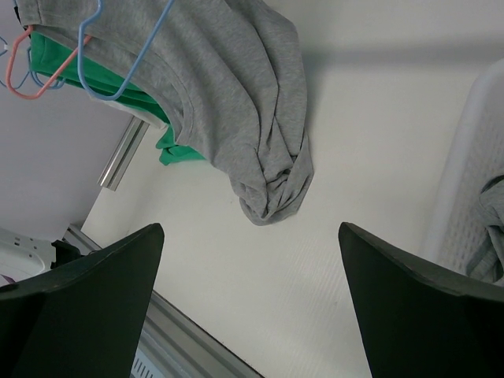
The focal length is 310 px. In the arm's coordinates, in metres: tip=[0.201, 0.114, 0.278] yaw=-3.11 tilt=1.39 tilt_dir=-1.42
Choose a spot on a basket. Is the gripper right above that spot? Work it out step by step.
Basket: pixel (455, 234)
Where the gripper would land: (381, 298)
Gap right in the image ≈ 0.087 m
Gap up in the image ≈ 0.039 m
Image right, in the arm's axes = (cos(yaw), sin(yaw)) = (cos(-3.11), sin(-3.11)) = (-1.000, -0.032)
Image up, in the arm's axes = (-sin(yaw), cos(yaw)) = (0.032, -1.000)
Move = gap right × image right + gap up × image up = 0.087 × (-1.000, -0.032) + 0.039 × (0.032, -1.000) = (-0.086, -0.042) m
Goal = tip + move = (0.201, 0.114) + (-0.086, -0.042) = (0.115, 0.072) m
Distance to move = √((-0.086)² + (-0.042)²) = 0.096 m
Lined up (within 0.02 m)? 0.096 ≥ 0.02, so no
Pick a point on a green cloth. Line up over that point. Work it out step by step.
Green cloth: pixel (50, 54)
Where the gripper would land: (381, 298)
Gap right in the image ≈ -0.294 m
Gap up in the image ≈ 0.290 m
Image right, in the arm's axes = (cos(yaw), sin(yaw)) = (cos(-3.11), sin(-3.11)) = (-1.000, -0.032)
Image up, in the arm's axes = (-sin(yaw), cos(yaw)) = (0.032, -1.000)
Move = gap right × image right + gap up × image up = -0.294 × (-1.000, -0.032) + 0.290 × (0.032, -1.000) = (0.303, -0.281) m
Goal = tip + move = (0.201, 0.114) + (0.303, -0.281) = (0.504, -0.167) m
Distance to move = √(0.303² + (-0.281)²) = 0.413 m
Already lined up (within 0.02 m)? 0.413 ≥ 0.02, so no
